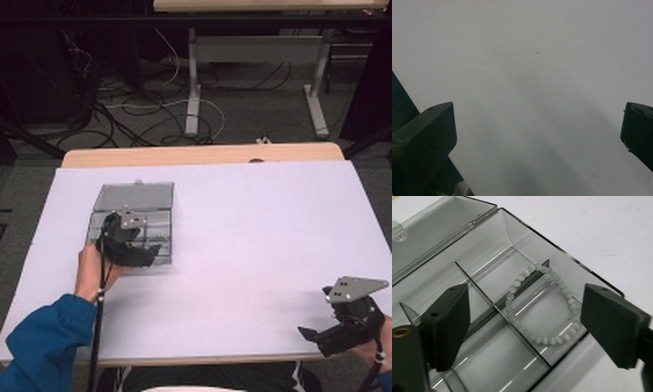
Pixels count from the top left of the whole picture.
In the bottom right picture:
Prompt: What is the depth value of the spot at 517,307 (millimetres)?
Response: 158 millimetres

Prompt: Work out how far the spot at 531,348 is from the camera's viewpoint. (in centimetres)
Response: 14.3 centimetres

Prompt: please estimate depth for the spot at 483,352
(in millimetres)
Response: 143 millimetres

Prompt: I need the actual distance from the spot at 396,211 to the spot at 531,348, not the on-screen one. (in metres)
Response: 0.258 metres

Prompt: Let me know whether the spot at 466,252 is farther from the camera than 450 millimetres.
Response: nope

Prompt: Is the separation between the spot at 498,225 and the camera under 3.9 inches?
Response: nope

